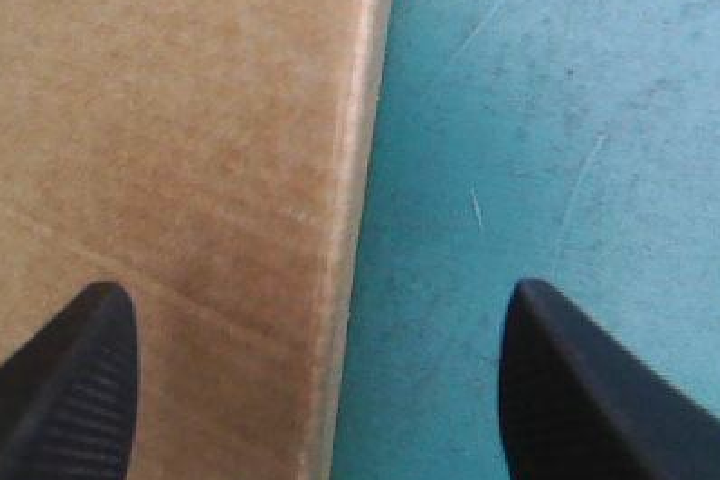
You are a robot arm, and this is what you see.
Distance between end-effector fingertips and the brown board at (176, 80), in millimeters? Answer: 53 mm
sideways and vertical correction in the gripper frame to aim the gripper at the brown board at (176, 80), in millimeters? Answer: left: 23 mm, then up: 24 mm
